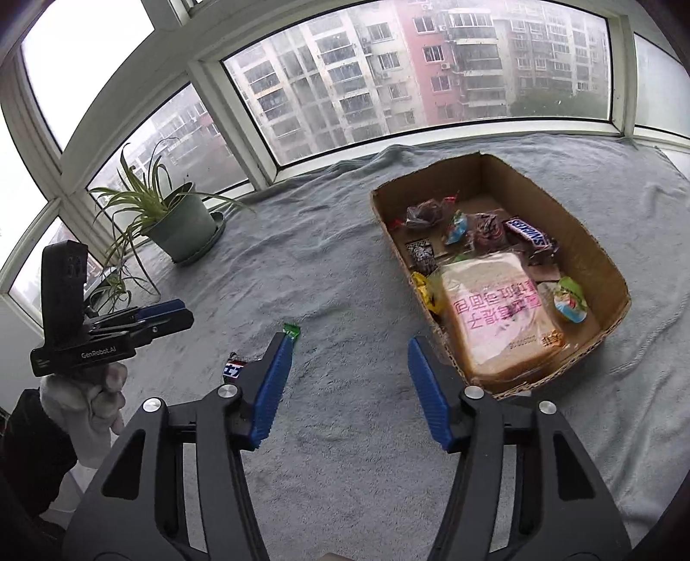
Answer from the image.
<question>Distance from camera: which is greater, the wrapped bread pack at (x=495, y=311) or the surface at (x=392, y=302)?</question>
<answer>the surface at (x=392, y=302)</answer>
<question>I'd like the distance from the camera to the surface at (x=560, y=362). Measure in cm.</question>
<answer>about 14.0 cm</answer>
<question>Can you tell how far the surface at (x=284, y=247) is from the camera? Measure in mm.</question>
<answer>about 390 mm</answer>
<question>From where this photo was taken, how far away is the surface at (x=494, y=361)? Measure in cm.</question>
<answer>about 15.5 cm</answer>
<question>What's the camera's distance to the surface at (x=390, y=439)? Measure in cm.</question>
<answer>about 18.4 cm</answer>
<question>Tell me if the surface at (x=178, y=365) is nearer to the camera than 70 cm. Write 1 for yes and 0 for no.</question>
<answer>1</answer>
